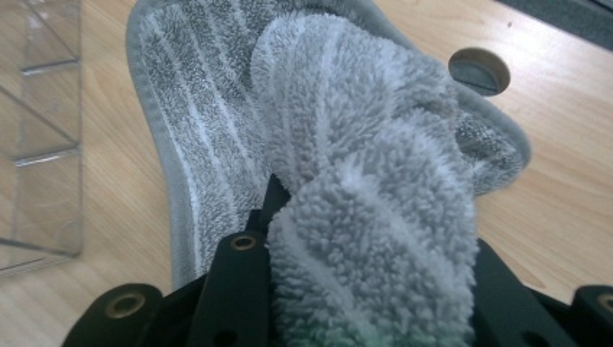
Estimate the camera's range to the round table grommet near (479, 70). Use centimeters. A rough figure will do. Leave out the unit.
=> 27
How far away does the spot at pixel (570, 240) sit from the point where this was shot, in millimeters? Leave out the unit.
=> 204
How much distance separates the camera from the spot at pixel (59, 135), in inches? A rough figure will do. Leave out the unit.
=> 9
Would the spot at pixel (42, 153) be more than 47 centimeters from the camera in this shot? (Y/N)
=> N
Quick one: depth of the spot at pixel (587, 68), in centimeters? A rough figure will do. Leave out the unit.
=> 26
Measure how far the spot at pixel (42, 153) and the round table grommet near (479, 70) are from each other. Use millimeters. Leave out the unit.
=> 345
